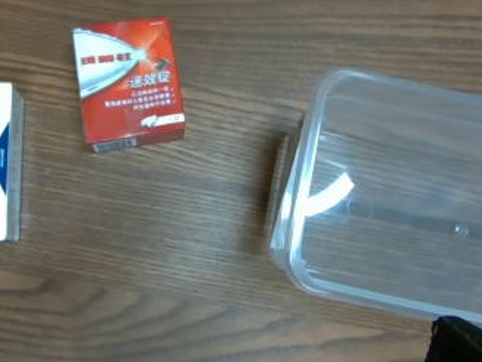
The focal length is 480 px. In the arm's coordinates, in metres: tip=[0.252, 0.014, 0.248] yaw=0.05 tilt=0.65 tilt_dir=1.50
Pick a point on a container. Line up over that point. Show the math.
Container: at (469, 207)
Where the gripper would land: (164, 274)
Error right in the image ≈ 0.239 m
Error up in the image ≈ 0.053 m
Image right, in the arm's axes = (cos(yaw), sin(yaw)) = (cos(0.05), sin(0.05)) = (0.999, 0.050)
Image up, in the arm's axes = (-sin(yaw), cos(yaw)) = (-0.050, 0.999)
Move = error right * image right + error up * image up = 0.239 * (0.999, 0.050) + 0.053 * (-0.050, 0.999) = (0.236, 0.065) m
Goal = tip + move = (0.252, 0.014) + (0.236, 0.065) = (0.488, 0.079) m
Length of the move = sqrt(0.236^2 + 0.065^2) = 0.245 m
Lined up already (within 0.02 m)? 0.245 >= 0.02, so no
